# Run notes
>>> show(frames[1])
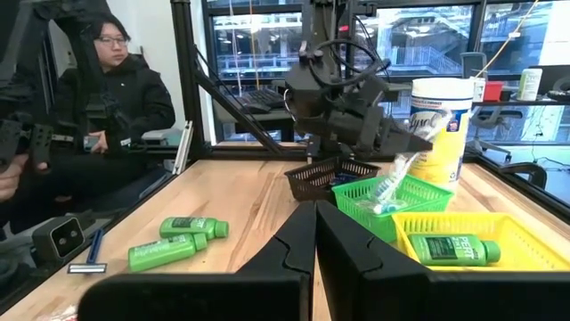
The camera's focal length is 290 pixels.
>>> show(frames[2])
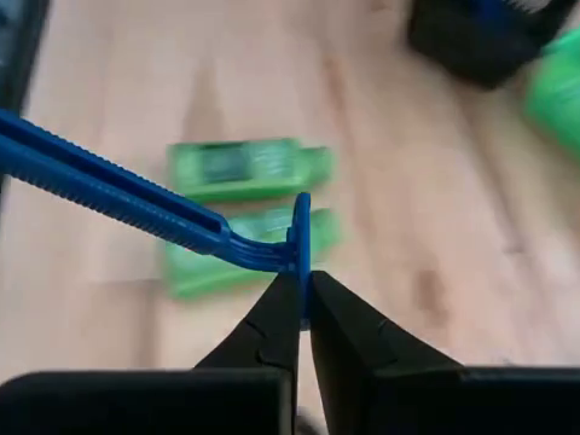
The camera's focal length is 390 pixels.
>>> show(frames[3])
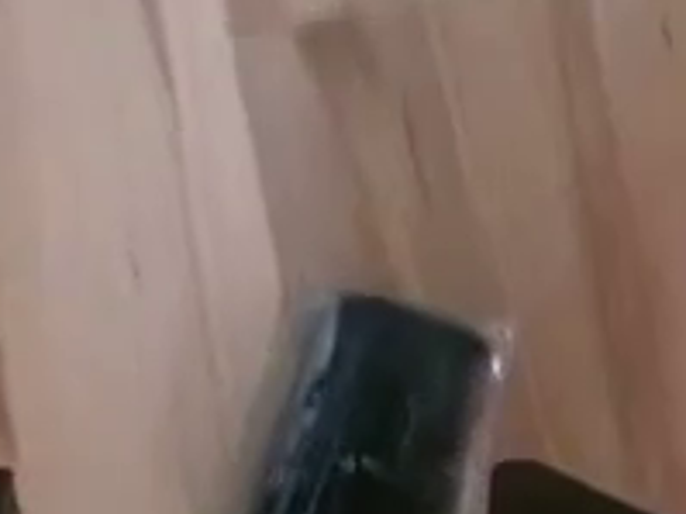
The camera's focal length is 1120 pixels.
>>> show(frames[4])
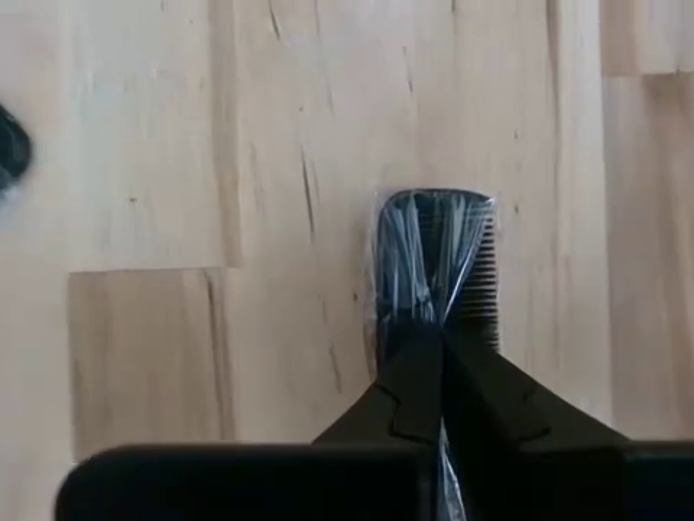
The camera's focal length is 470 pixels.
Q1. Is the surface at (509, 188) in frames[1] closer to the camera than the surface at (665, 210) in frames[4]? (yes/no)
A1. no

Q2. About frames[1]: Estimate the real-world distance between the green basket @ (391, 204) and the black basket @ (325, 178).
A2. 8.5 inches

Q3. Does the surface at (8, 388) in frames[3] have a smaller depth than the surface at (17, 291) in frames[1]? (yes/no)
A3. yes

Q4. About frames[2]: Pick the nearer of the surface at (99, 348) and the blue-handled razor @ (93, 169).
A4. the blue-handled razor @ (93, 169)

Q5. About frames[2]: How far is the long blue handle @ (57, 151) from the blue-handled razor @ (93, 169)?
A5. 0.3 inches

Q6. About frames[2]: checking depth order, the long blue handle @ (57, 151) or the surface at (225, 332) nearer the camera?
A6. the long blue handle @ (57, 151)

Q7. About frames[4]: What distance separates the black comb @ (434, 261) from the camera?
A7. 3.7 inches

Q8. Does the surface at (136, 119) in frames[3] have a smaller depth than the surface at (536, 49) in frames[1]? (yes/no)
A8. yes

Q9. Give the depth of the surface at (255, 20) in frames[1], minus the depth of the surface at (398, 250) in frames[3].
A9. 126.1 inches

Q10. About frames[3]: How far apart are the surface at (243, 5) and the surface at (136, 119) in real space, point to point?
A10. 1.0 inches

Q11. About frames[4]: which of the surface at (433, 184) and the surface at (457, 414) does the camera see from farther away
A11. the surface at (433, 184)

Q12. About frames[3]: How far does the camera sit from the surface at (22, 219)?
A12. 6.7 inches

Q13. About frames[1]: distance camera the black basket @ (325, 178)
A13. 24.4 inches

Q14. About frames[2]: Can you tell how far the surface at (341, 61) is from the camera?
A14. 12.8 inches

